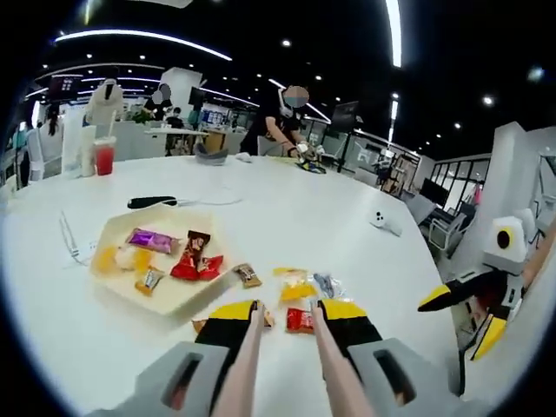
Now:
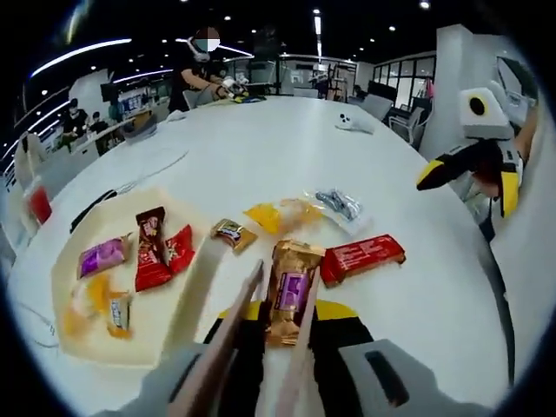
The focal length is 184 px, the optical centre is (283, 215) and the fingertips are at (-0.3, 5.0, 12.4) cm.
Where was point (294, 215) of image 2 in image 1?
[292, 281]
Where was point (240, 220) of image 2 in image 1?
[258, 270]
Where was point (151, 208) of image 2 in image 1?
[202, 231]
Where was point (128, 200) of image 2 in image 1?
[187, 216]
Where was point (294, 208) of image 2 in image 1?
[295, 276]
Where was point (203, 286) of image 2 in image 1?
[213, 295]
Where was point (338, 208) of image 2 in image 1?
[325, 289]
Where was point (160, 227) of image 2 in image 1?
[203, 247]
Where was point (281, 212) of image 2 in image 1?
[286, 276]
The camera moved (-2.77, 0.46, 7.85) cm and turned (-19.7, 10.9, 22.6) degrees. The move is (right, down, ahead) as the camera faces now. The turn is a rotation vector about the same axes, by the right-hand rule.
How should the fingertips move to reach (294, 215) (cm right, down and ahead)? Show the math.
In image 1: (292, 281)
Lens distortion: too large to triangulate
Depth by eye ~ 17.1 cm
Right of the camera = (x - centre x) * depth / focal length = (294 - 283) * 17.1 / 184 = 1.0 cm
Down from the camera = (y - centre y) * depth / focal length = (215 - 215) * 17.1 / 184 = 0.0 cm
Offset = (right, down, depth) - fingertips = (1.0, 0.0, 17.1) - (-0.3, 5.0, 12.4) = (1.3, -5.0, 4.7) cm
Would the fingertips close on that exact spot? no
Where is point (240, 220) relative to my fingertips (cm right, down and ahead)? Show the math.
In image 1: (258, 270)
Lens distortion: small
Without the rotation = (258, 270) rotated by (19.7, -10.9, -22.6) degrees = (235, 219)
Parallax in x = 235 - 240 = -5 px, too small to triangulate
Depth by eye ~ 19.0 cm
Right of the camera ~ -4.6 cm
Down from the camera ~ 0.5 cm
Offset = (right, down, depth) - fingertips = (-4.6, 0.5, 19.0) - (-0.3, 5.0, 12.4) = (-4.3, -4.5, 6.6) cm
Would the fingertips close on that exact spot? no
